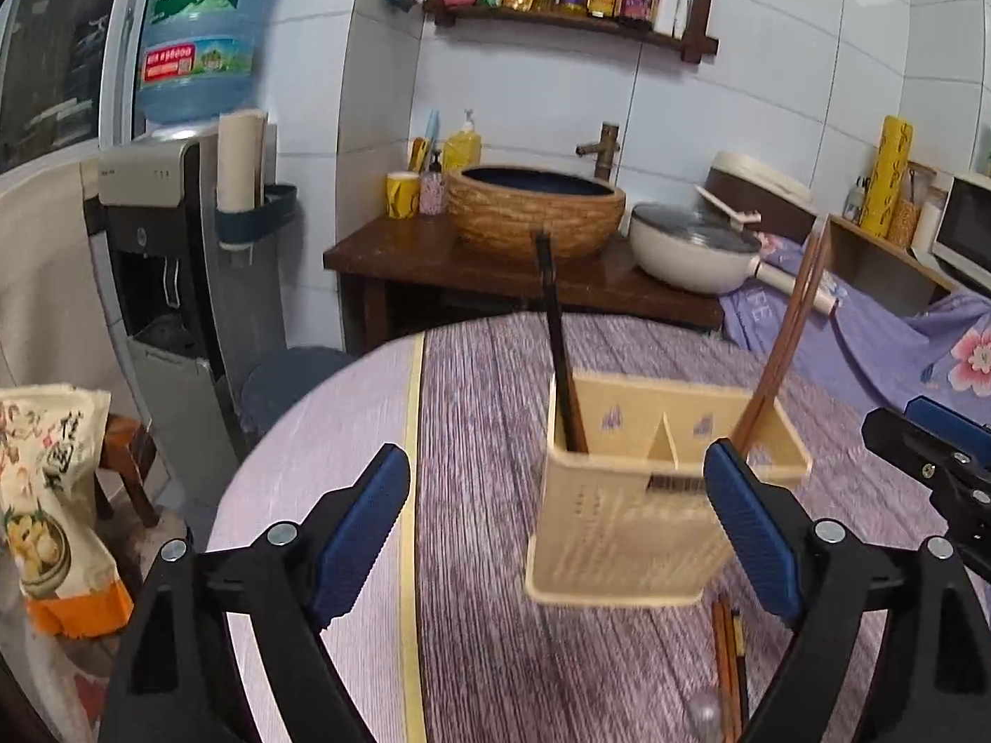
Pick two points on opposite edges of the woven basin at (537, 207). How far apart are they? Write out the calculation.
Actual size ≈ 34.1 cm
Opposite edges: (448, 206), (619, 220)
Size in the image = √((619 - 448)² + (220 - 206)²) = 172 px
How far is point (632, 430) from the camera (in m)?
0.26
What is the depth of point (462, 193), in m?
0.78
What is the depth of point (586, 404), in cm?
25.1
